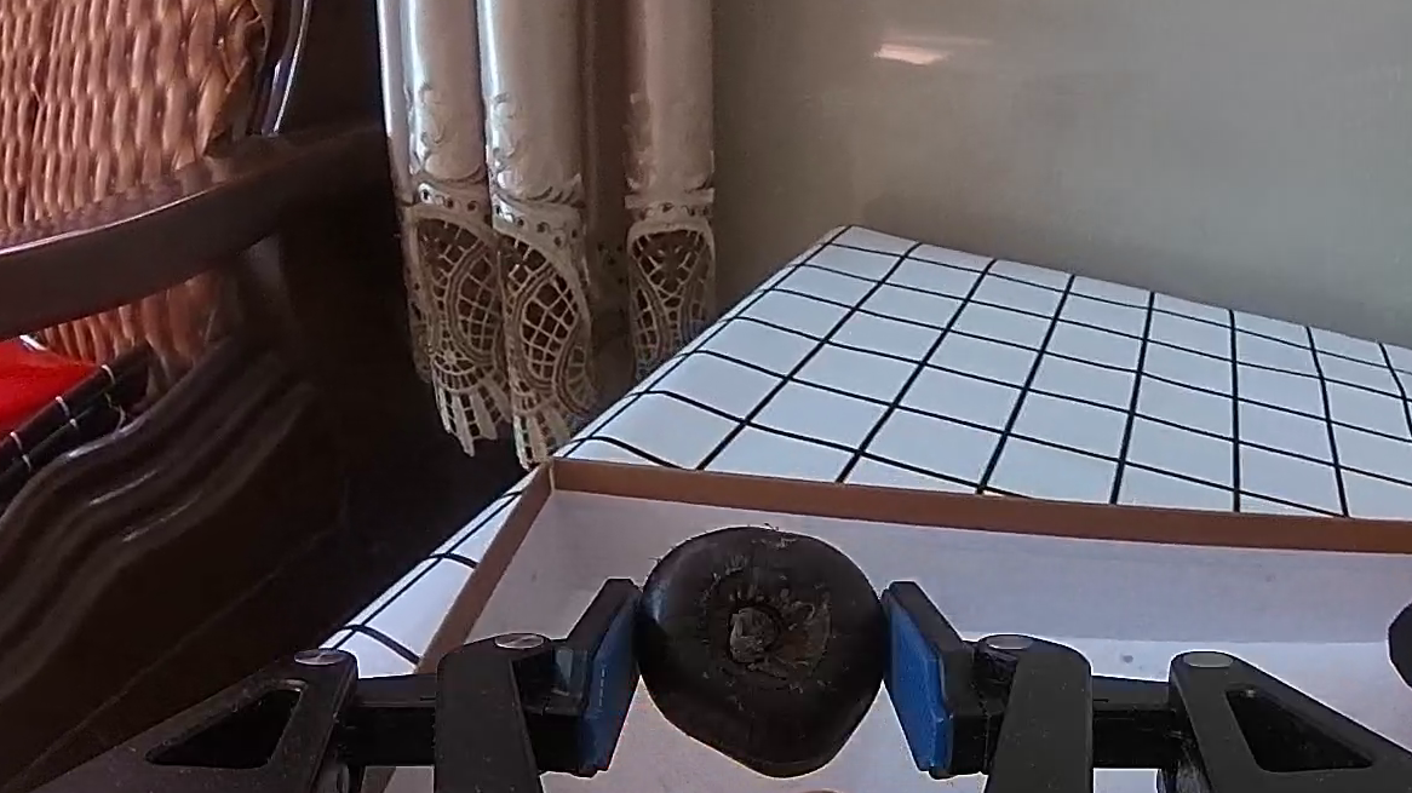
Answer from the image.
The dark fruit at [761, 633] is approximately 1.6 inches in width.
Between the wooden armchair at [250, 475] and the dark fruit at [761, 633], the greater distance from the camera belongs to the wooden armchair.
